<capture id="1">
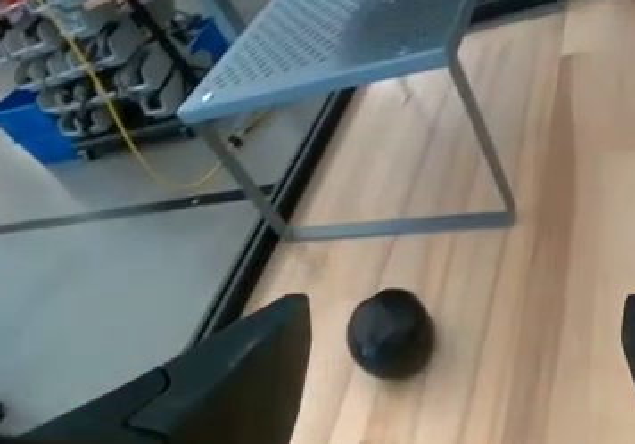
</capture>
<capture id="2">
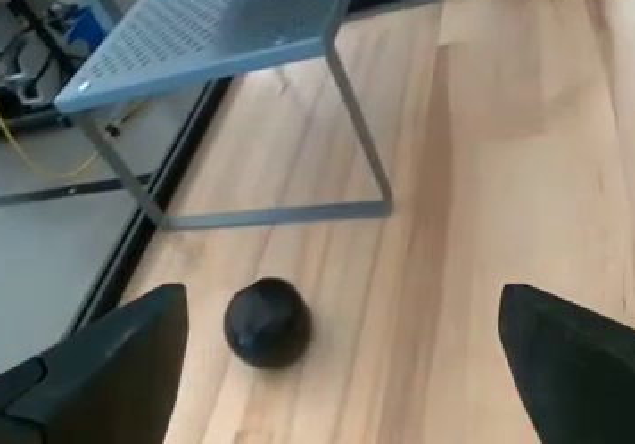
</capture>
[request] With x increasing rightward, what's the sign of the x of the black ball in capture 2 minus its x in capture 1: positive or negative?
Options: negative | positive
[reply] negative
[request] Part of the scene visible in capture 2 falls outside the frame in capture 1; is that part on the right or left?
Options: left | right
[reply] right
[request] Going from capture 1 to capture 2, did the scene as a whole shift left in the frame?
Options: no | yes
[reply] yes
